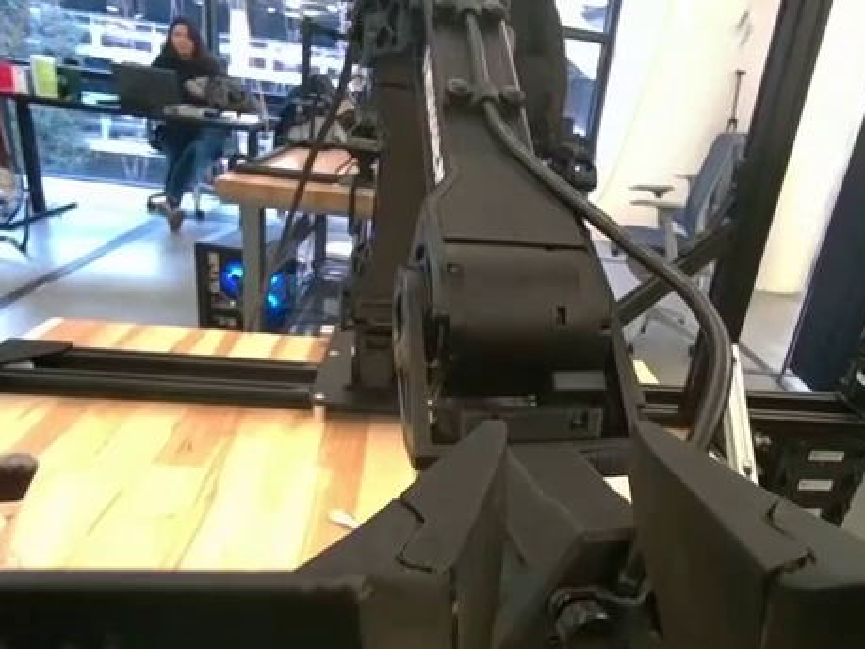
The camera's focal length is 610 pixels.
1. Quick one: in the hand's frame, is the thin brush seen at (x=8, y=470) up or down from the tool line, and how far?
down 3.8 in
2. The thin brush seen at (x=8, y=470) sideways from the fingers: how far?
left 9.8 in
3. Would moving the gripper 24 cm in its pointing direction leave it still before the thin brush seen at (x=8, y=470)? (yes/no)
no
